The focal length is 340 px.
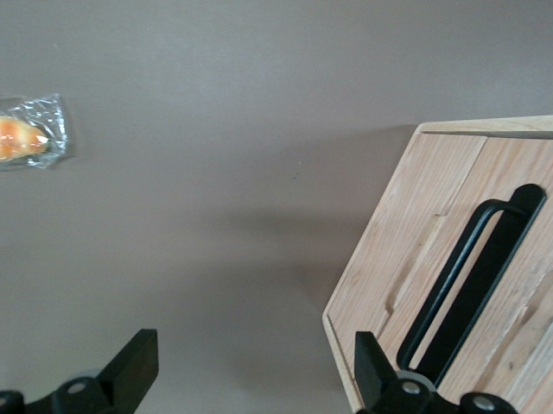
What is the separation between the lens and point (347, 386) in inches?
15.43

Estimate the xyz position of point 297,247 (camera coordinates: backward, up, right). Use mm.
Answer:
(-520, -55, 29)

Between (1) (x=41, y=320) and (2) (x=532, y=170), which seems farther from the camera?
(1) (x=41, y=320)

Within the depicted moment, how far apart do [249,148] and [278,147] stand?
0.042 metres

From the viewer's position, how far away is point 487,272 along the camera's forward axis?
0.855 ft

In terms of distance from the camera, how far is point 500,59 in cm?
47.7

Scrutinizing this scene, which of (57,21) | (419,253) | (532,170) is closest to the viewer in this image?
(532,170)

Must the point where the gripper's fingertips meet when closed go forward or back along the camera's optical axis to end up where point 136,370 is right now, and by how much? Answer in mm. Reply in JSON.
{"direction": "back", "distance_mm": 38}

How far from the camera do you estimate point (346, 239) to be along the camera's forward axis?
0.523 metres

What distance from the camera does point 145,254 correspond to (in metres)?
0.500

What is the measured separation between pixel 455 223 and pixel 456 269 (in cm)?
8.8

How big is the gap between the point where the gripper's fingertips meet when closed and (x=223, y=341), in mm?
426

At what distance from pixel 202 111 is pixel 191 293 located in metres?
0.275

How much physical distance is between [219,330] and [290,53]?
433mm

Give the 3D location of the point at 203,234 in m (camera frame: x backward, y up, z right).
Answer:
(-0.501, -0.033, -0.113)

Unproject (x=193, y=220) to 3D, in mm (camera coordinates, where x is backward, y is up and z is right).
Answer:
(-494, -13, -125)

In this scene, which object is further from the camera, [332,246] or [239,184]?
[332,246]

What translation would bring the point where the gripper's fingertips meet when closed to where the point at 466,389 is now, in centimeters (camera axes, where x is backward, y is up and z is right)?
(-8.7, -8.2, 15.3)

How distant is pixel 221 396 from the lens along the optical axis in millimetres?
577

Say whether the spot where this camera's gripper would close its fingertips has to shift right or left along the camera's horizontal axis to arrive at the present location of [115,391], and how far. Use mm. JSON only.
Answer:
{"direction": "left", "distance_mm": 42}

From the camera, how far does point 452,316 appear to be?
0.869 ft

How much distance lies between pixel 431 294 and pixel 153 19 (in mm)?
449

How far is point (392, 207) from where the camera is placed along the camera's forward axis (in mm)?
464

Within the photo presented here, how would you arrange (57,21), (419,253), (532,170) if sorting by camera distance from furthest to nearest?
(57,21), (419,253), (532,170)

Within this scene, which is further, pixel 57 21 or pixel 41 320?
pixel 41 320

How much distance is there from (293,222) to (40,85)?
385 mm

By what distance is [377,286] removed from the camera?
16.46 inches
